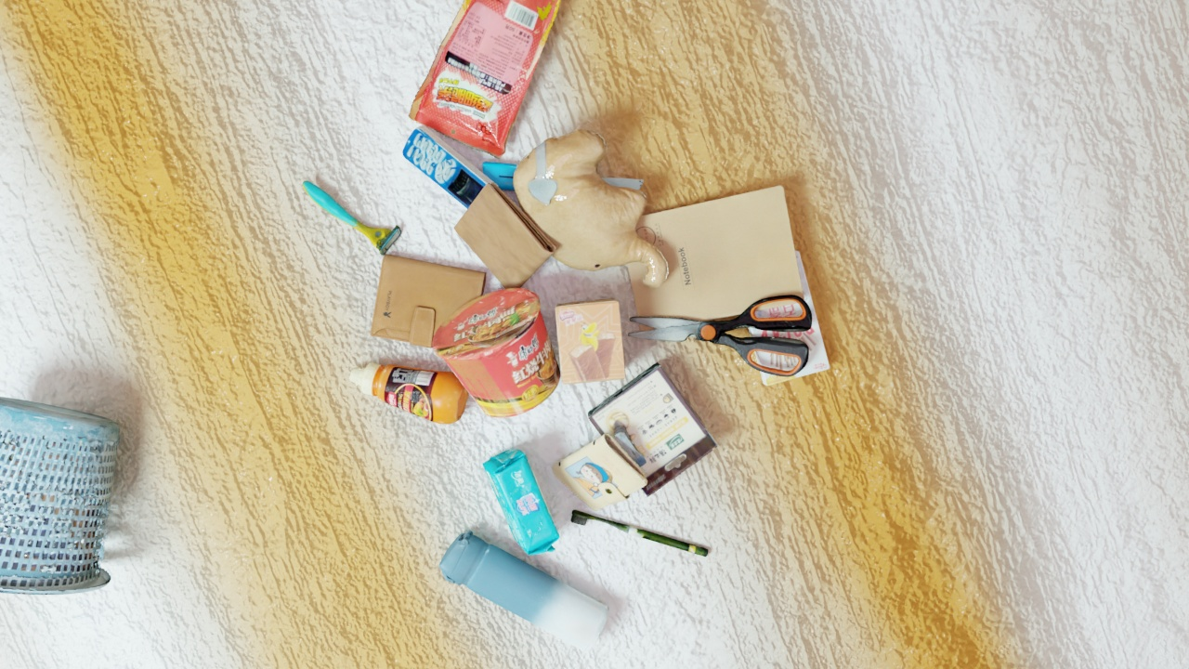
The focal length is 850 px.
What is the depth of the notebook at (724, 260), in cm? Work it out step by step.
Edges: (629, 276), (794, 243)
Real size across the view ≈ 21.1 cm
Size in pixels = √((794 - 629)² + (276 - 243)²) = 168 px
Depth = focal length × real size / size in pixels = 850 × 21.1 / 168 = 106.8 cm
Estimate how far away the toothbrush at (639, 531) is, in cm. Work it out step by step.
Edges: (571, 515), (709, 551)
Real size across the view ≈ 18.6 cm
Size in pixels = √((709 - 571)² + (551 - 515)²) = 143 px
Depth = focal length × real size / size in pixels = 850 × 18.6 / 143 = 110.6 cm
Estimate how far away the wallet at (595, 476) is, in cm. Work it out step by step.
Edges: (579, 448), (625, 499)
Real size across the view ≈ 8.6 cm
Size in pixels = √((625 - 579)² + (499 - 448)²) = 69 px
Depth = focal length × real size / size in pixels = 850 × 8.6 / 69 = 105.9 cm
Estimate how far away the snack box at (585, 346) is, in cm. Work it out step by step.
Edges: (588, 301), (588, 382)
Real size across the view ≈ 9.9 cm
Size in pixels = 382 - 301 = 81 px
Depth = focal length × real size / size in pixels = 850 × 9.9 / 81 = 103.9 cm
